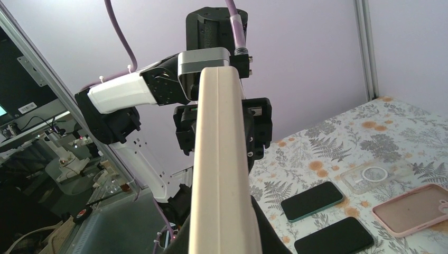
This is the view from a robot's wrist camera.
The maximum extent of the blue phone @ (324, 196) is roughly 148mm.
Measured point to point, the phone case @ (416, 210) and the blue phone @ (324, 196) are 179mm apart.
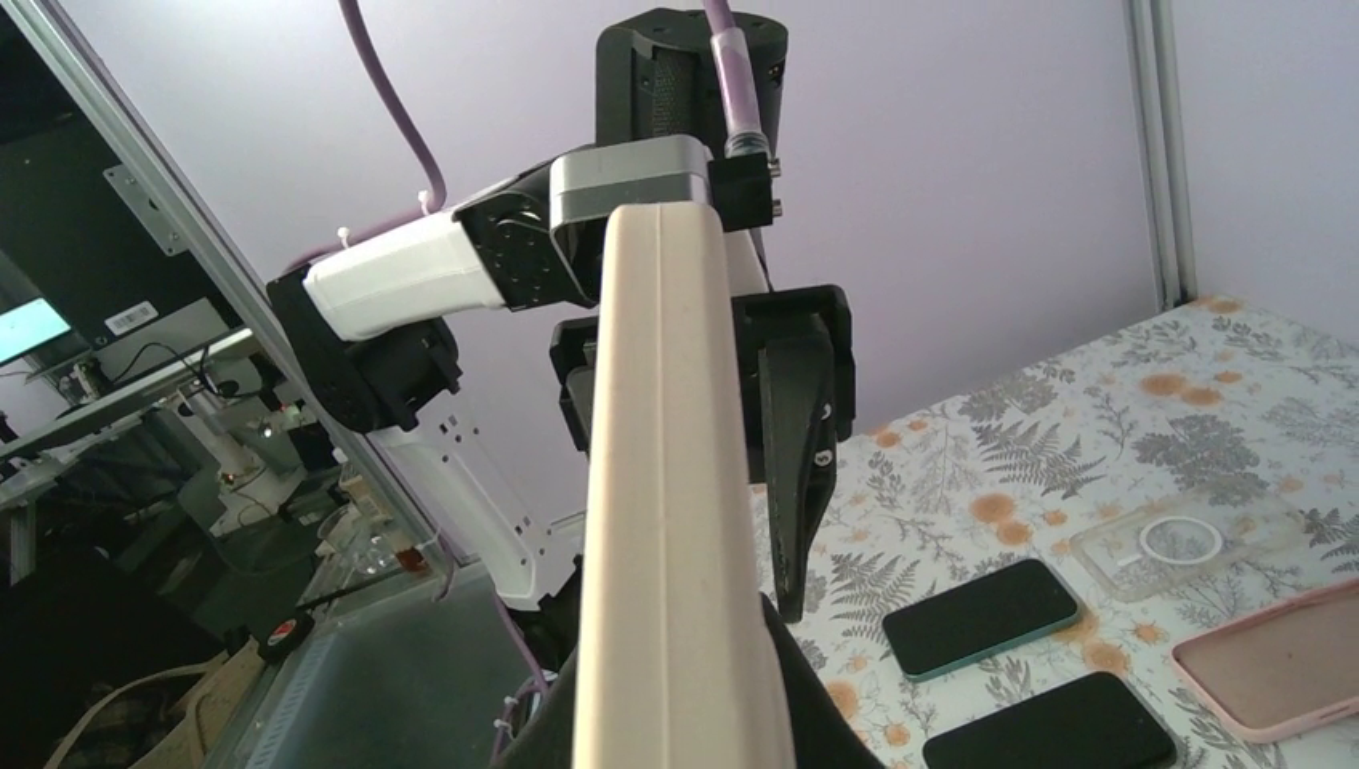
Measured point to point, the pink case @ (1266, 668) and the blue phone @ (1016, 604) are 157mm apart.
